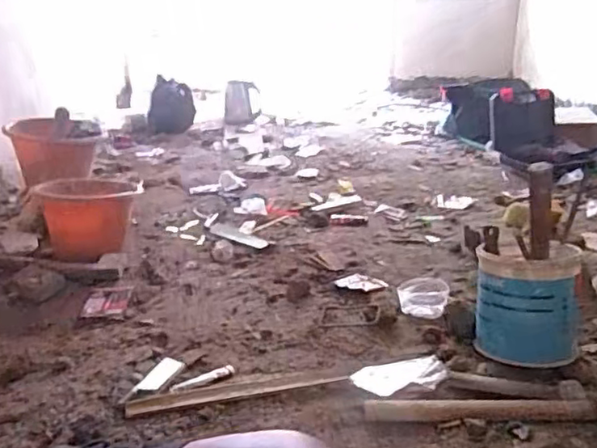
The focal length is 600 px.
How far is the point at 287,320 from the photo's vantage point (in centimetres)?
118.5

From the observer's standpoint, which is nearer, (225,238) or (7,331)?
(7,331)

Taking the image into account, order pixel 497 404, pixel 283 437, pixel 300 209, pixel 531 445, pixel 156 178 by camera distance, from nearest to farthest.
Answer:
pixel 283 437 → pixel 531 445 → pixel 497 404 → pixel 300 209 → pixel 156 178

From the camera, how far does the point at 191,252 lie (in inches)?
59.63

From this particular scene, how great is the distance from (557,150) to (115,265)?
65.76 inches

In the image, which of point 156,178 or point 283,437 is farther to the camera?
point 156,178

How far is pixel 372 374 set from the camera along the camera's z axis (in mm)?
1010

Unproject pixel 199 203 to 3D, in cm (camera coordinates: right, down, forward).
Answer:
(-31.7, -6.6, 193.9)

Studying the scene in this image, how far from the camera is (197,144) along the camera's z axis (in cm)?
261.2

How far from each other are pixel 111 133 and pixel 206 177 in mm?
670

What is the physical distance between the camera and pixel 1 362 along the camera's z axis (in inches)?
41.44

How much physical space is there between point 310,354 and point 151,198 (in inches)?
42.20

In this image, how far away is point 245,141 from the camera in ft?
8.60

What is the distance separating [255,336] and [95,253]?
0.54m

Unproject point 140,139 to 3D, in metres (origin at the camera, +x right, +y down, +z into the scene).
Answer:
(-0.692, -0.371, 2.658)

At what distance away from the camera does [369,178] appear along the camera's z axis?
2152mm

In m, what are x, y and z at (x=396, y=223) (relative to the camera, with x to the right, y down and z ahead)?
(0.290, -0.001, 1.764)

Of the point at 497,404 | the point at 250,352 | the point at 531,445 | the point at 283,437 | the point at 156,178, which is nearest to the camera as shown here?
the point at 283,437

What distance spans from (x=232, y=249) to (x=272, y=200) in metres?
0.45

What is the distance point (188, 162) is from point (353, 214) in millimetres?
810

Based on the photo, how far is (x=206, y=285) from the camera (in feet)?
4.39

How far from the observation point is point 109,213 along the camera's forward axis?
147.4cm

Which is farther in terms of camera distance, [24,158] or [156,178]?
[156,178]
